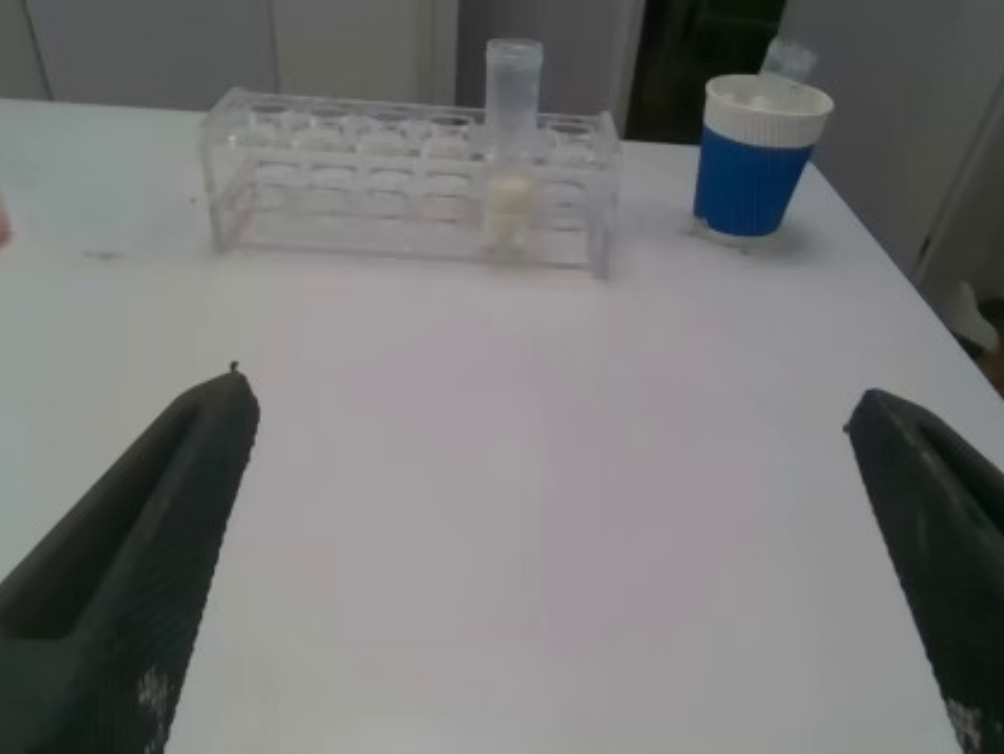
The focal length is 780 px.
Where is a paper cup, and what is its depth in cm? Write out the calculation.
Pixel: (759, 131)
Edge pixels: (702, 154), (805, 165)
Size in pixels = sqrt((805 - 702)**2 + (165 - 154)**2) = 104 px
Real size ~ 6.3 cm
Distance = focal length * real size / size in pixels = 780 * 6.3 / 104 = 47.2 cm
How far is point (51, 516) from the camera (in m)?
0.301
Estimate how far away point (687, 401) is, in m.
0.383
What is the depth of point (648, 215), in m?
0.546
